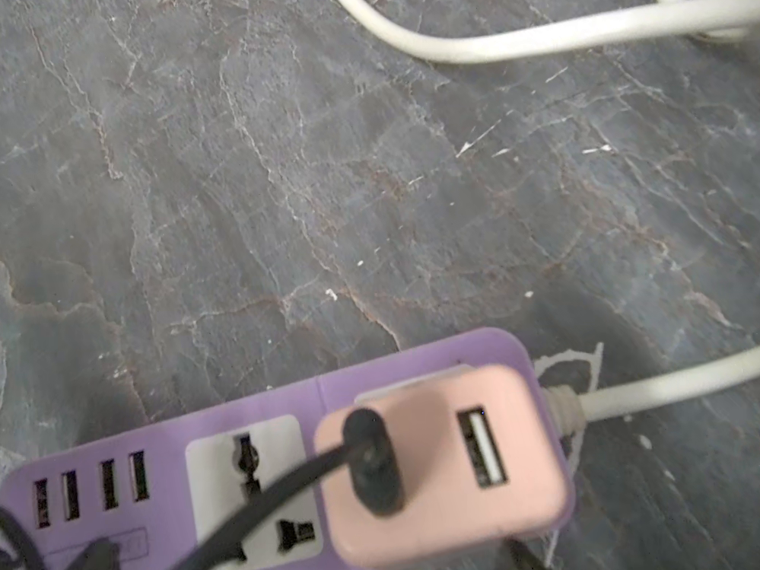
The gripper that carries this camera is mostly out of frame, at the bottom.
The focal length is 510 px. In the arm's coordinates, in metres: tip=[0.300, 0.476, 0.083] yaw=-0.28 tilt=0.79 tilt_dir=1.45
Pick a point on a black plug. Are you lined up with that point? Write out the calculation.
Black plug: at (376, 482)
Spot straight below the gripper: (350, 515)
Error right in the image ~ 0.012 m
Error up in the image ~ 0.014 m
Image right, in the arm's axes = (cos(yaw), sin(yaw)) = (cos(-0.28), sin(-0.28)) = (0.961, -0.276)
Image up, in the arm's axes = (-sin(yaw), cos(yaw)) = (0.276, 0.961)
Move = error right * image right + error up * image up = 0.012 * (0.961, -0.276) + 0.014 * (0.276, 0.961) = (0.015, 0.010) m
Target = tip + move = (0.300, 0.476) + (0.015, 0.010) = (0.315, 0.486) m
Distance to move = sqrt(0.015**2 + 0.010**2) = 0.018 m
Lined up (within 0.02 m)? 0.018 < 0.02, so yes
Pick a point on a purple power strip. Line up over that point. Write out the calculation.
Purple power strip: at (154, 530)
Spot straight below the gripper: (350, 515)
Error right in the image ~ -0.047 m
Error up in the image ~ 0.000 m
Image right, in the arm's axes = (cos(yaw), sin(yaw)) = (cos(-0.28), sin(-0.28)) = (0.961, -0.276)
Image up, in the arm's axes = (-sin(yaw), cos(yaw)) = (0.276, 0.961)
Move = error right * image right + error up * image up = -0.047 * (0.961, -0.276) + 0.000 * (0.276, 0.961) = (-0.045, 0.013) m
Target = tip + move = (0.300, 0.476) + (-0.045, 0.013) = (0.255, 0.489) m
Distance to move = sqrt((-0.045)**2 + 0.013**2) = 0.047 m
Lined up already (within 0.02 m)? 0.047 >= 0.02, so no
